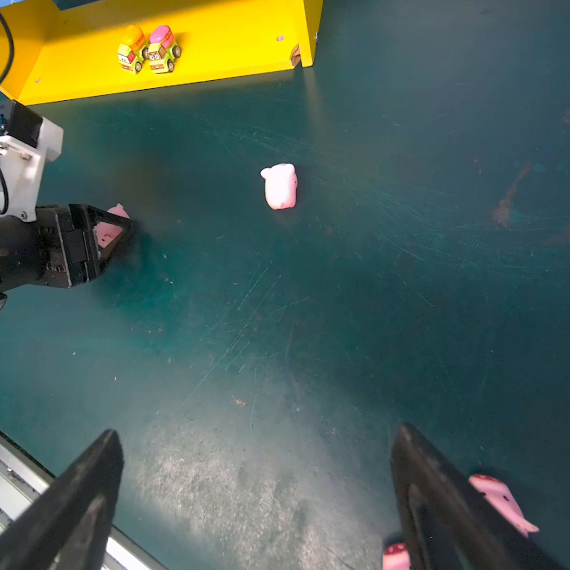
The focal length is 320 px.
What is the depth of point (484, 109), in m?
0.290
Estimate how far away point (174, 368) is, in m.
0.300
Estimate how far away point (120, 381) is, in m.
0.313
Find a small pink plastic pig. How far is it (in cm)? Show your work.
Location: (279, 176)
Endpoints: (276, 165), (285, 208)
Size in pixels = √((285 - 276)² + (208 - 165)²) = 44 px
True size ≈ 4.0 cm
Depth = focal length · true size / size in pixels = 320 · 4.0 / 44 = 29.1 cm
